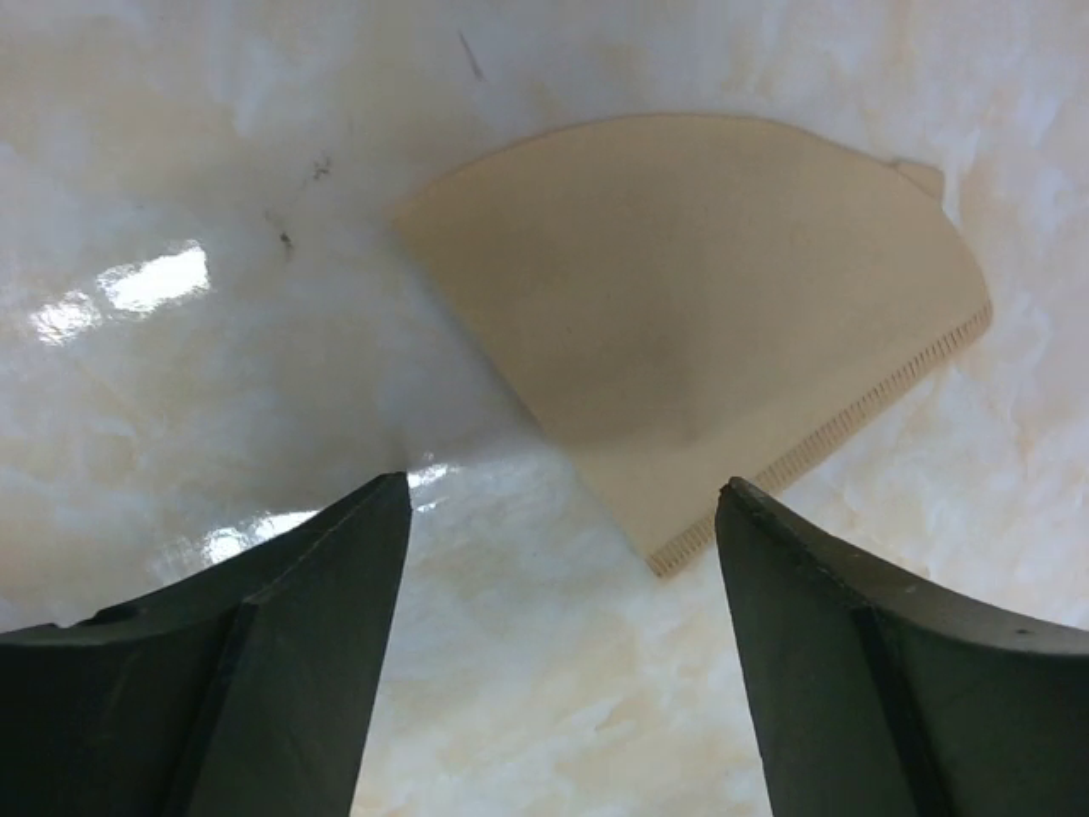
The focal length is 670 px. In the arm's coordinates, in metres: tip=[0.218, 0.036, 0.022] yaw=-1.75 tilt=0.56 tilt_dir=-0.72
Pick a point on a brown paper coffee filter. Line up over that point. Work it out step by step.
Brown paper coffee filter: pixel (701, 293)
Spot straight below the gripper: (541, 469)
Offset right in the image ~ 0.038 m
Offset up in the image ~ 0.040 m
Image right, in the arm's axes = (cos(yaw), sin(yaw)) = (cos(-1.75), sin(-1.75)) = (-0.178, -0.984)
Image up, in the arm's axes = (-sin(yaw), cos(yaw)) = (0.984, -0.178)
Move = offset right * image right + offset up * image up = 0.038 * (-0.178, -0.984) + 0.040 * (0.984, -0.178) = (0.033, -0.045) m
Goal = tip + move = (0.218, 0.036) + (0.033, -0.045) = (0.251, -0.009) m
Distance to move = sqrt(0.033**2 + (-0.045)**2) = 0.056 m
Already lined up (within 0.02 m)? 0.056 >= 0.02, so no
